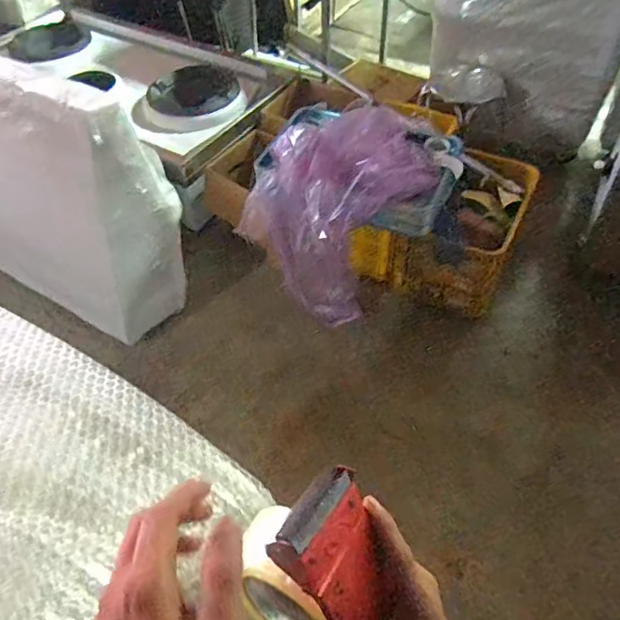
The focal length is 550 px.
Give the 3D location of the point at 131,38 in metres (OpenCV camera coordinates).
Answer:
(-0.806, -1.224, 2.432)

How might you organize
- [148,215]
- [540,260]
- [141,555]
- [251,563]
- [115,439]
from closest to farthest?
[141,555] → [251,563] → [115,439] → [148,215] → [540,260]

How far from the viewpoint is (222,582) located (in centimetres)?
30.2

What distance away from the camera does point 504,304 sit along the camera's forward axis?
180.5 cm

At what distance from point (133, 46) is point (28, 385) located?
228.1 cm

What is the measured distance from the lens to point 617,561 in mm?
1471

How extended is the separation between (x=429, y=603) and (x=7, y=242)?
1.880 meters

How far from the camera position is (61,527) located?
416 mm

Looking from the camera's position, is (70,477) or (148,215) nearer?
(70,477)

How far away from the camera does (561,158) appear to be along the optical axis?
2.202m

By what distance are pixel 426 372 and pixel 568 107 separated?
121.9cm

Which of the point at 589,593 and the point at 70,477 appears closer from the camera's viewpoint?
the point at 70,477

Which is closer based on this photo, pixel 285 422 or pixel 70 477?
pixel 70 477

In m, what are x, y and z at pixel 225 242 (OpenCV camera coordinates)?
(-0.333, -0.264, 2.152)

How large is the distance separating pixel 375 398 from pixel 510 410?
400mm

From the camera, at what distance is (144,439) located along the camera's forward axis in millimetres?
512

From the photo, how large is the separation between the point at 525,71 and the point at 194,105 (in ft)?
4.099

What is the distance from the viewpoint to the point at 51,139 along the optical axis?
54.98 inches

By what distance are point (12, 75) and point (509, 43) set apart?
5.231 feet

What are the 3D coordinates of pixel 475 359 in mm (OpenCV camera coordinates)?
(557, 165, 1852)

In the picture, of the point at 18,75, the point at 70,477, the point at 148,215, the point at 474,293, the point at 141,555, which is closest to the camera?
the point at 141,555

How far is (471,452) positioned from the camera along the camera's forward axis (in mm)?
1611

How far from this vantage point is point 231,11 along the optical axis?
2.576 meters
